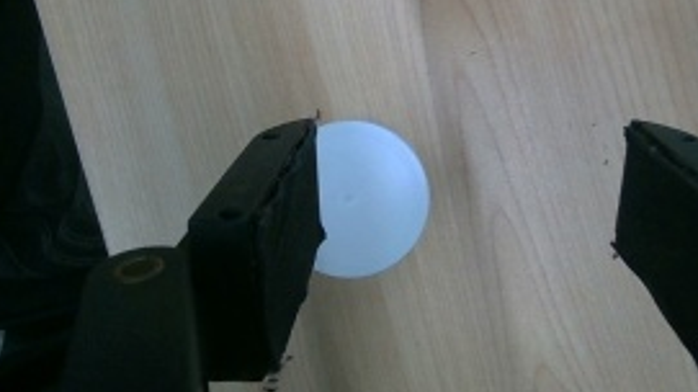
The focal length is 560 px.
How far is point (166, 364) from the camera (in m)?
0.054
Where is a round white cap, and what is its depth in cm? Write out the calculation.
Position in the image: (374, 202)
Edges: (371, 275), (374, 125)
Apparent size = √((374 − 371)² + (275 − 125)²) = 150 px
True size ≈ 5.1 cm
Distance from the camera = focal length × true size / apparent size = 560 × 5.1 / 150 = 19.0 cm
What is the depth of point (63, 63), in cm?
19.0
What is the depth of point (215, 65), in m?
0.193
